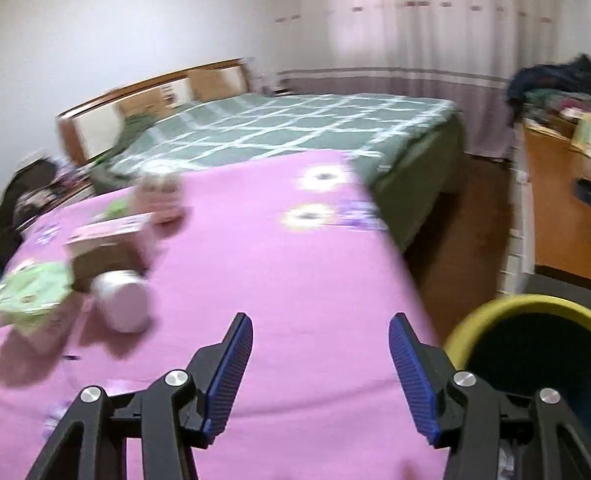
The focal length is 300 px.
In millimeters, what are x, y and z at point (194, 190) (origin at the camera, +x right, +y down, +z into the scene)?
(-154, -75, 442)

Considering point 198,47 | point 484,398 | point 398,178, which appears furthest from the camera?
point 198,47

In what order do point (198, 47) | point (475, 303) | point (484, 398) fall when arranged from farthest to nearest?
point (198, 47) > point (475, 303) > point (484, 398)

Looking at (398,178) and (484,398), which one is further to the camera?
(398,178)

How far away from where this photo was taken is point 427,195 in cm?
127.6

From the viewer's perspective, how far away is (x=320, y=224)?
1.068ft

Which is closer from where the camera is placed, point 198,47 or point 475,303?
point 475,303

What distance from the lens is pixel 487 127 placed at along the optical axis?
7.169 feet

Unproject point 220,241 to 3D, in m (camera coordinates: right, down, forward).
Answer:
(-0.082, 0.002, 0.328)

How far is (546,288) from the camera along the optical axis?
44.3 cm

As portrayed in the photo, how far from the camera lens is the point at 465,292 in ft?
3.99

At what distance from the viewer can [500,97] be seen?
1971mm

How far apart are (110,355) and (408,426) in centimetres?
23.1

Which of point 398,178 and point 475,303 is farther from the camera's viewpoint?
point 475,303

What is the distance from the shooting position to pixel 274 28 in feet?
9.70

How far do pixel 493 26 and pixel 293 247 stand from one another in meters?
2.86

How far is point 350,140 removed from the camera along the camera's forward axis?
1.11 meters

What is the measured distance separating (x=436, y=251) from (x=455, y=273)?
19.3cm

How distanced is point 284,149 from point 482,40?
225.3 centimetres

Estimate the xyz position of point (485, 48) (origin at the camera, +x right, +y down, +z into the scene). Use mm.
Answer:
(1607, -1690, 1859)

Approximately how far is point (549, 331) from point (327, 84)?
3286 millimetres

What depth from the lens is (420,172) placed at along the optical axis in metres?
1.17

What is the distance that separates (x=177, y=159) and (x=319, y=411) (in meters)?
1.39
